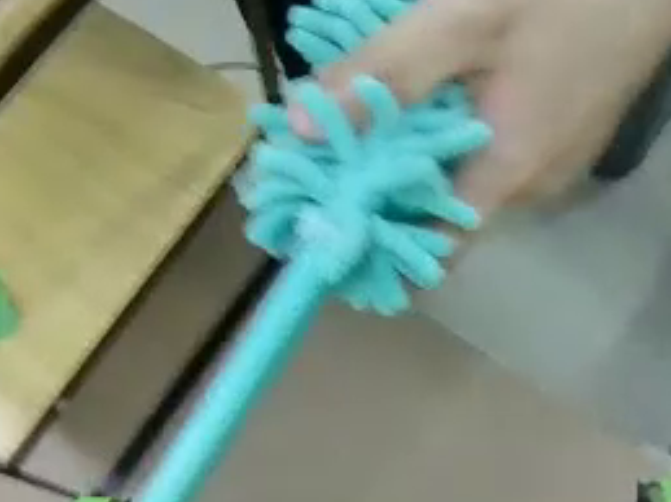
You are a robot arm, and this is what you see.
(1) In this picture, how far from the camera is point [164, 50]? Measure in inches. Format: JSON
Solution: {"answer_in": 17.4}
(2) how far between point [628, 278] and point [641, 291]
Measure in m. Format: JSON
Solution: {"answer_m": 0.027}
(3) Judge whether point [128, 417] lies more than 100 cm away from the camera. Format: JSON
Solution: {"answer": false}
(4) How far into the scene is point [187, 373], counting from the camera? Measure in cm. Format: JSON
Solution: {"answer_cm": 55.5}
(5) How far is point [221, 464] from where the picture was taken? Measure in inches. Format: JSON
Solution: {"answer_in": 21.0}
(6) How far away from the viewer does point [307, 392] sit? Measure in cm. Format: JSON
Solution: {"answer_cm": 54.2}
